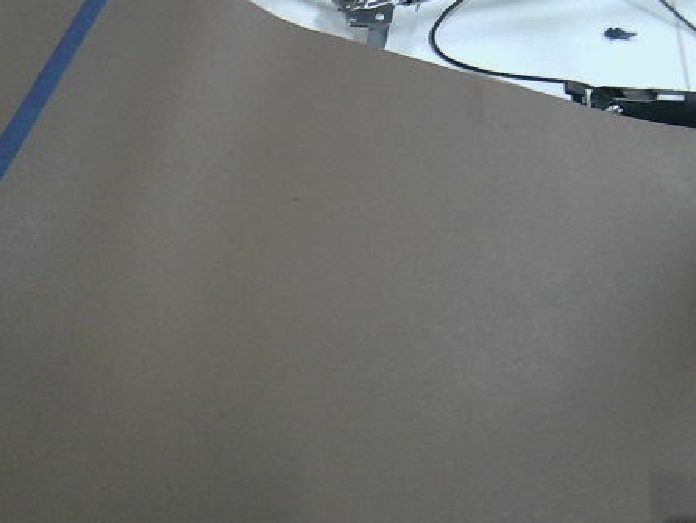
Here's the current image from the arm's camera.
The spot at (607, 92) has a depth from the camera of 19.8 inches.
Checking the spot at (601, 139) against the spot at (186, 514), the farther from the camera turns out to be the spot at (601, 139).
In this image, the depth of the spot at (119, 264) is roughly 11.0 inches.
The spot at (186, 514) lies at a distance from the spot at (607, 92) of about 16.0 inches.
